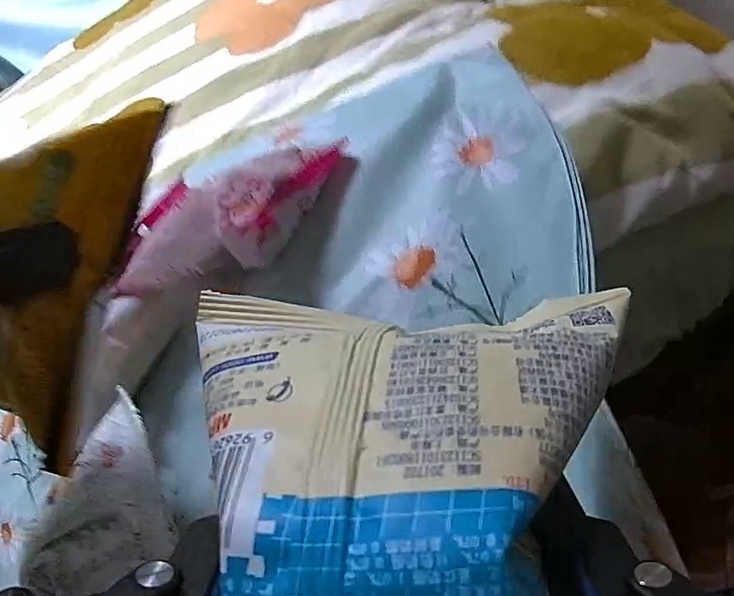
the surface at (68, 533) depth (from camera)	6 in.
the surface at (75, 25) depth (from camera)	45 in.
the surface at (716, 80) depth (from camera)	13 in.
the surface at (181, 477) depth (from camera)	9 in.
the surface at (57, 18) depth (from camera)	43 in.
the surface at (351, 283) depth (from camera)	9 in.
